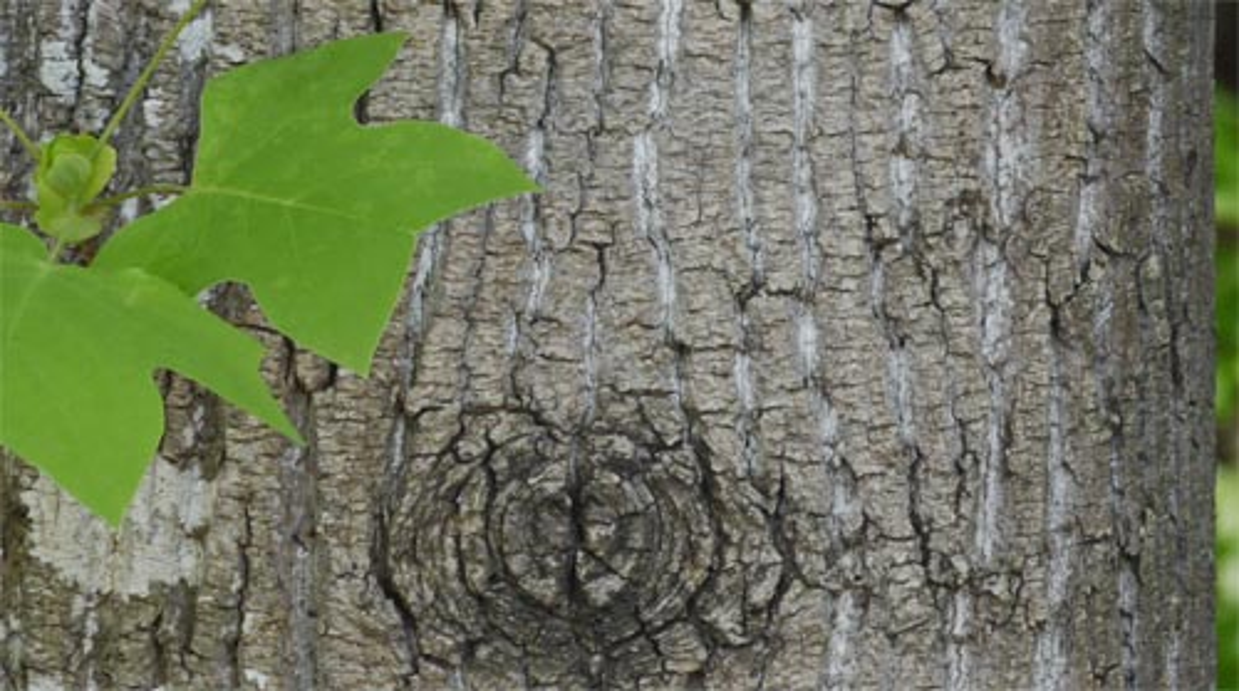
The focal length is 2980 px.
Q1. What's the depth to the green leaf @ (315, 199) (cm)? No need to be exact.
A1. 86 centimetres

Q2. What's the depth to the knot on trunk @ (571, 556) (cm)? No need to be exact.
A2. 91 centimetres

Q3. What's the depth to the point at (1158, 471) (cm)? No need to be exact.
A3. 101 centimetres

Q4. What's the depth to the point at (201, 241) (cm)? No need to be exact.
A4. 87 centimetres

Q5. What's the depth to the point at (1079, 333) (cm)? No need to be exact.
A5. 97 centimetres

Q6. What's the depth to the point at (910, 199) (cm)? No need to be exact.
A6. 94 centimetres

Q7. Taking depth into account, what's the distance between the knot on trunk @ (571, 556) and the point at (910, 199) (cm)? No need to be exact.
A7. 16 centimetres

